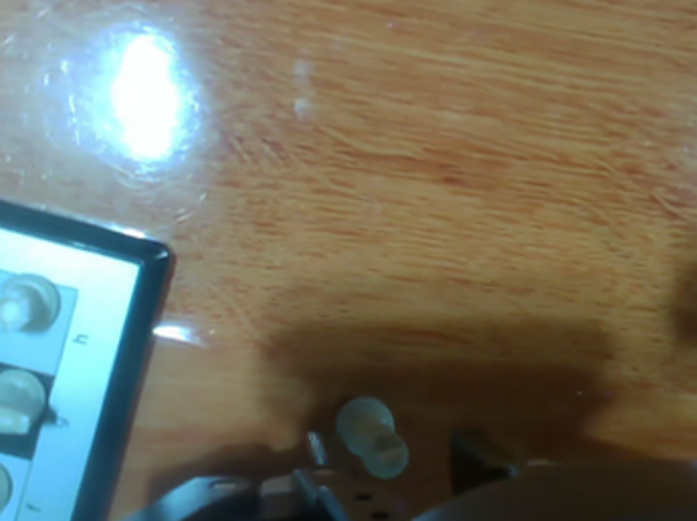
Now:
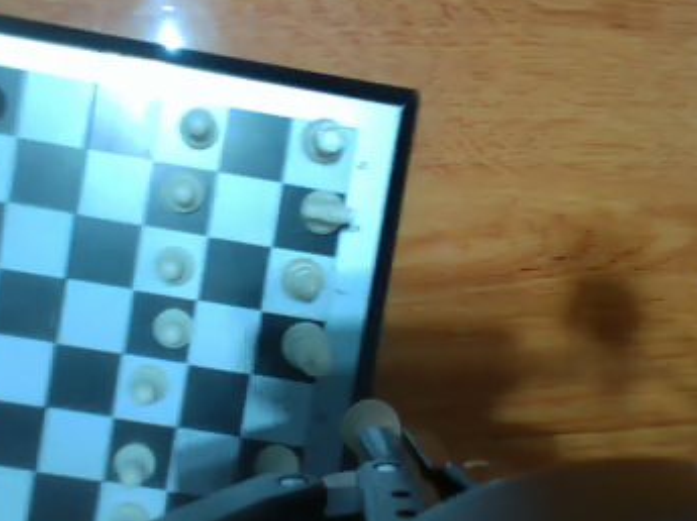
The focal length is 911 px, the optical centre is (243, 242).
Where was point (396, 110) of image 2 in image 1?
[134, 268]
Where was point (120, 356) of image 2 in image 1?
out of view
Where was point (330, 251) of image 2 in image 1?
[25, 451]
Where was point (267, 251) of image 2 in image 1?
out of view
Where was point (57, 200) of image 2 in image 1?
out of view
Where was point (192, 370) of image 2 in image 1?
out of view
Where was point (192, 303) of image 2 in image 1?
out of view
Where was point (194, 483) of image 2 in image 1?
out of view
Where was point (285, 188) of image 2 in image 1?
out of view
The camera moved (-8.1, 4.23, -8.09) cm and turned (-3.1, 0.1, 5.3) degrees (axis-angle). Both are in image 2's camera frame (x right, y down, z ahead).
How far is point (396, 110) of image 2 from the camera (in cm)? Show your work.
In image 1: (134, 268)
Lens distortion: small
Without the rotation = (134, 268) rotated by (3.1, -0.1, -5.3) degrees = (133, 229)
Disparity in x = 133 - 396 = -263 px
Pixels from centre = 133 - 243 = -110 px
Depth = (focal length * move right - pixels from centre * move ahead) / disparity = (911 * (-8.1) - (-110) * (-8.09)) / (-263) = (-7379.1 - 889.9) / (-263) = -8269 / (-263) = 31.4 cm
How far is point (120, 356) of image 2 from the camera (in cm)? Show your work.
In image 1: out of view, so can't triangulate
Estimated depth ≈ 31.5 cm
